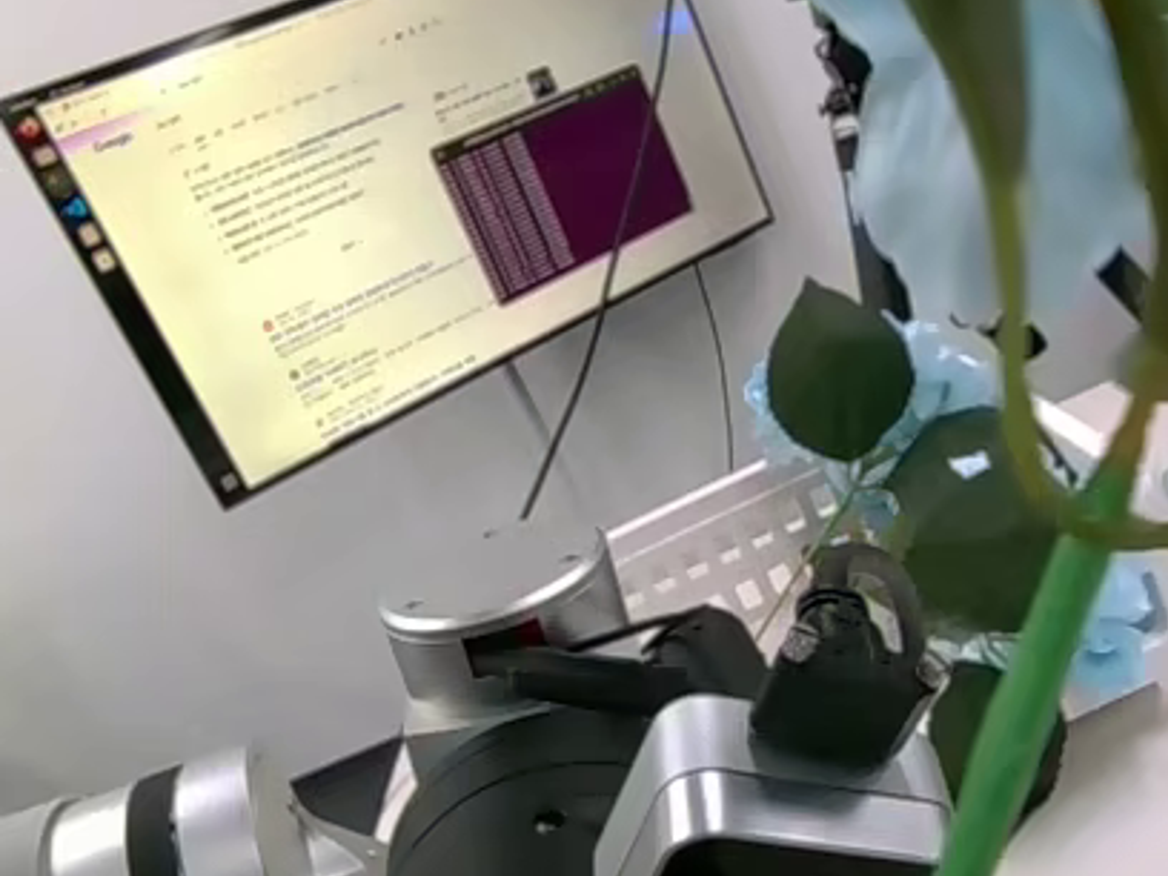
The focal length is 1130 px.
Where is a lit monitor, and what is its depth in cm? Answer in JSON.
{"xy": [390, 190], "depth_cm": 176.8}
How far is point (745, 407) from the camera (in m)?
2.281
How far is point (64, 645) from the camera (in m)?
2.352
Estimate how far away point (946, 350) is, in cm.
66.6
